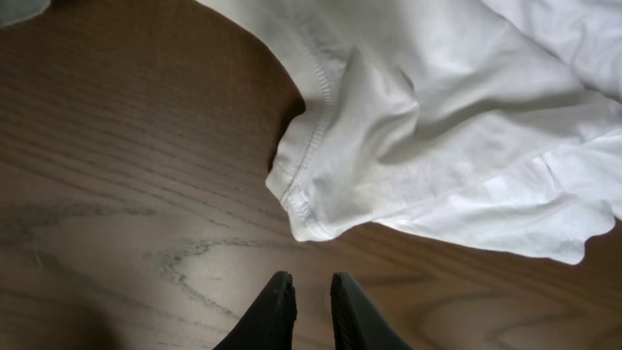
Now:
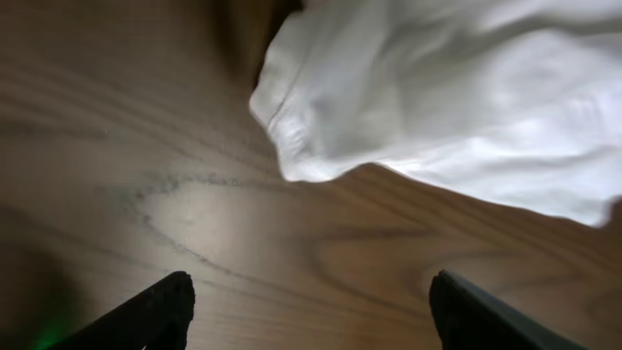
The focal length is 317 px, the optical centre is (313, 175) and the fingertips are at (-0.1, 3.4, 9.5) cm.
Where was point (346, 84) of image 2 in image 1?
[339, 165]
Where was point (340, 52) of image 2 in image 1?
[333, 142]
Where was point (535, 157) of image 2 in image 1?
[508, 207]
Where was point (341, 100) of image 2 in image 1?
[336, 177]
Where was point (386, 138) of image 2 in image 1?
[372, 204]
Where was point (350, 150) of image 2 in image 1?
[346, 214]
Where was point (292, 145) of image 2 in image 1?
[300, 213]
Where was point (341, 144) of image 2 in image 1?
[339, 210]
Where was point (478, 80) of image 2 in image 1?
[440, 154]
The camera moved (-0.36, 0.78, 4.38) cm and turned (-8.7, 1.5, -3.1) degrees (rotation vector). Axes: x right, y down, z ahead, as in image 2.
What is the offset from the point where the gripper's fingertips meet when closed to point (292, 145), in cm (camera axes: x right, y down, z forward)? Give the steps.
Same point in image 1: (300, 213)
Lens distortion: small
Without the rotation = (300, 213) rotated by (8.7, -1.5, 3.1) degrees = (291, 164)
Disparity in y = 164 − 145 = 19 px
Pixels from centre = 164 − 175 = -11 px
Depth = (focal length × move down − pixels from centre × move ahead) ÷ disparity = (317 × 0.78 − (-11) × 4.38) ÷ 19 = (247.26 − (-48.18)) ÷ 19 = 295.44 ÷ 19 = 15.5 cm
Right of the camera = (x − centre x) × depth ÷ focal length = (292 − 313) × 15.5 ÷ 317 = -1.0 cm
Down from the camera = (y − centre y) × depth ÷ focal length = (145 − 175) × 15.5 ÷ 317 = -1.5 cm
From the fingertips = (right, down, depth) − fingertips = (-1.0, -1.5, 15.5) − (-0.1, 3.4, 9.5) = (-0.9, -4.9, 6.0) cm
Between the fingers? no
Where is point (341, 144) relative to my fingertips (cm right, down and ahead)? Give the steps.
Same point in image 1: (339, 210)
Lens distortion: small
Without the rotation = (339, 210) rotated by (8.7, -1.5, 3.1) degrees = (330, 163)
Disparity in y = 163 − 144 = 19 px
Pixels from centre = 163 − 175 = -12 px
Depth = (focal length × move down − pixels from centre × move ahead) ÷ disparity = (317 × 0.78 − (-12) × 4.38) ÷ 19 = (247.26 − (-52.56)) ÷ 19 = 299.82 ÷ 19 = 15.8 cm
Right of the camera = (x − centre x) × depth ÷ focal length = (341 − 313) × 15.8 ÷ 317 = 1.4 cm
Down from the camera = (y − centre y) × depth ÷ focal length = (144 − 175) × 15.8 ÷ 317 = -1.5 cm
From the fingertips = (right, down, depth) − fingertips = (1.4, -1.5, 15.8) − (-0.1, 3.4, 9.5) = (1.5, -4.9, 6.3) cm
Between the fingers? no
